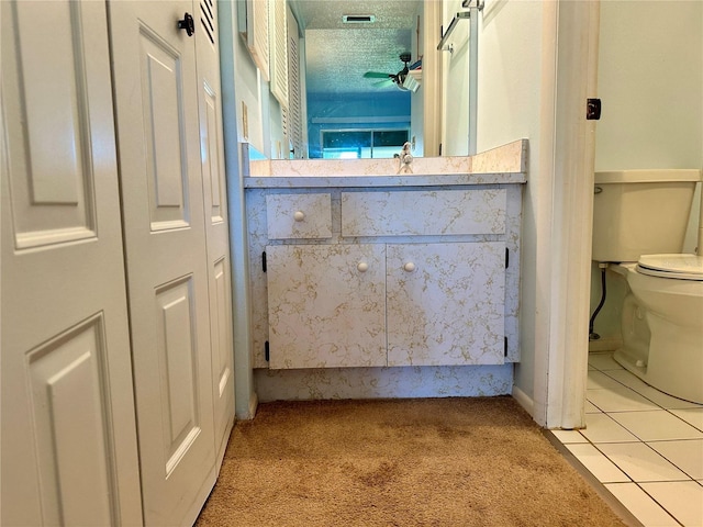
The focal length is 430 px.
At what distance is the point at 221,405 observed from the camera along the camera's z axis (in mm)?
1191

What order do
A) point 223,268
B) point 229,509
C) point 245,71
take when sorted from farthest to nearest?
point 245,71 → point 223,268 → point 229,509

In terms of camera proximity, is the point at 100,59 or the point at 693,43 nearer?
the point at 100,59

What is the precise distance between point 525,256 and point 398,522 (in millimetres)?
964

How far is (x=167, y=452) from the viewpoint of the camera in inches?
31.3

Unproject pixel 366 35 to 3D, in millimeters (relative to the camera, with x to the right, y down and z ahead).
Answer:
(70, -1073, 2006)

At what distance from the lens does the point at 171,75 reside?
33.0 inches

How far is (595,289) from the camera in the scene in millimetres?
2096

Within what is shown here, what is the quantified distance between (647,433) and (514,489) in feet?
1.91

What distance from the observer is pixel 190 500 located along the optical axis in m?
0.91

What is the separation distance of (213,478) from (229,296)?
20.7 inches

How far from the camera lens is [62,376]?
0.49 m

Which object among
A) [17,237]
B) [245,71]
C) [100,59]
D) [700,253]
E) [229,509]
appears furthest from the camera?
[700,253]

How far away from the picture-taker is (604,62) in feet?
6.33

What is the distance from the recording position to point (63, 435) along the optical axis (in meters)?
0.49

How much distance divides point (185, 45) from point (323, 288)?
2.79ft

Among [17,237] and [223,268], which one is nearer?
[17,237]

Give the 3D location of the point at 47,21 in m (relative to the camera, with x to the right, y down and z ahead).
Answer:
(-0.33, -0.27, 0.47)

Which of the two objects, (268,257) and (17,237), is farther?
(268,257)

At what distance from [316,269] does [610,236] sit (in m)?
1.33

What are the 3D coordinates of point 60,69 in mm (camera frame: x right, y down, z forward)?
(-335, -224, 491)

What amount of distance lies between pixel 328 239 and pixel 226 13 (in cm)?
77

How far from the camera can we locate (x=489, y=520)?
0.96 m
